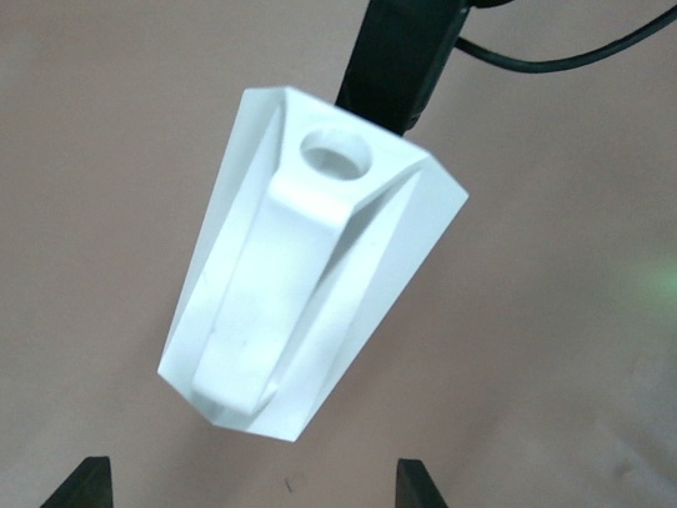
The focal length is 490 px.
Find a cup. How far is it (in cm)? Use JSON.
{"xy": [305, 262], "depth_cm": 19.4}
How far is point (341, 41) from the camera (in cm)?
62.6
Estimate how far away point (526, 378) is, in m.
0.639
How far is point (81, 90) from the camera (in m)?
0.586
